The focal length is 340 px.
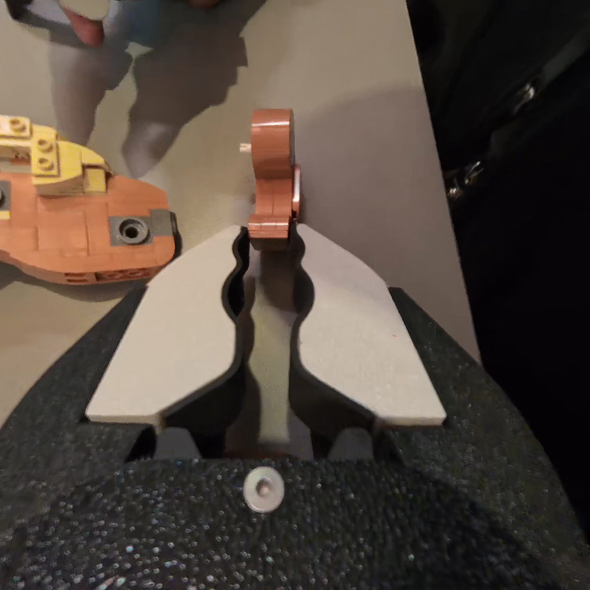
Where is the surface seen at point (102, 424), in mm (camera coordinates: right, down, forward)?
(-35, 23, 62)

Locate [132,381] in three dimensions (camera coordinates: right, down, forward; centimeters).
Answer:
(-3.3, 1.7, 6.8)

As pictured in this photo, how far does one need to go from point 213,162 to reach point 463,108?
0.130m

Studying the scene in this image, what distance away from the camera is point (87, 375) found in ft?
0.224

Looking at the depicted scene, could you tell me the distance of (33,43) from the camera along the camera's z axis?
0.537ft

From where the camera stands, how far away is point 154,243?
0.135 metres

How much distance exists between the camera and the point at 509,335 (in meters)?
0.160

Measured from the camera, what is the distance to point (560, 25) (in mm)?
119

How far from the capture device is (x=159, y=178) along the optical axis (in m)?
0.160

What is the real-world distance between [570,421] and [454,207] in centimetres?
10.5

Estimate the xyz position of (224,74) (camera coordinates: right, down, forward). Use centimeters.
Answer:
(-4.1, -12.8, 17.9)

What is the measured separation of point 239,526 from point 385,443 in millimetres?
29

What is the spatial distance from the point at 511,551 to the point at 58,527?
5.9 centimetres

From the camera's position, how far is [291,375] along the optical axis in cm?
7.6

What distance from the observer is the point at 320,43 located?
0.195m

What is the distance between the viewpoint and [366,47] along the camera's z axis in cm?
20.0
